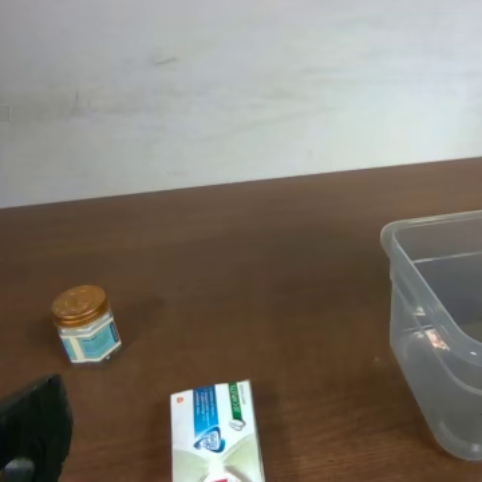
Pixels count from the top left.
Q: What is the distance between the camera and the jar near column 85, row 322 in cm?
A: ~31.8 cm.
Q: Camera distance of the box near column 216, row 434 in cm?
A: ~24.9 cm.
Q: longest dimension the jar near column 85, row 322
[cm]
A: ~5.9 cm.
